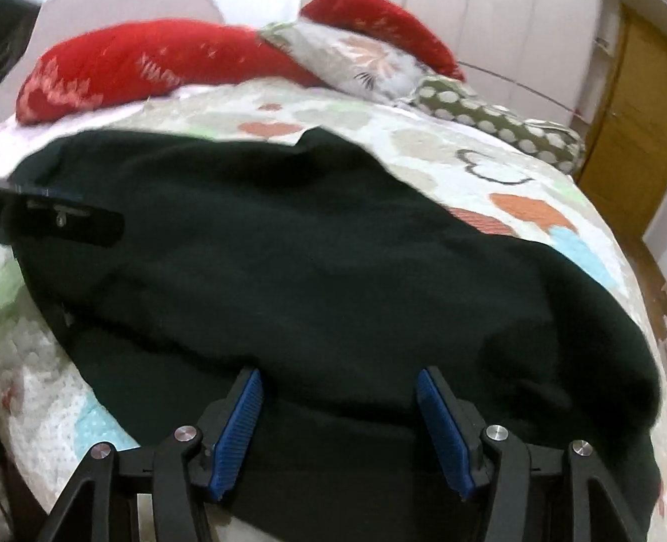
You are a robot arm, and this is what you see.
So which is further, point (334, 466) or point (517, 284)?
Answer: That would be point (517, 284).
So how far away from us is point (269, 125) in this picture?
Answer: 39.9cm or so.
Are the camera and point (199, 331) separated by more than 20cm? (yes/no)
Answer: No.
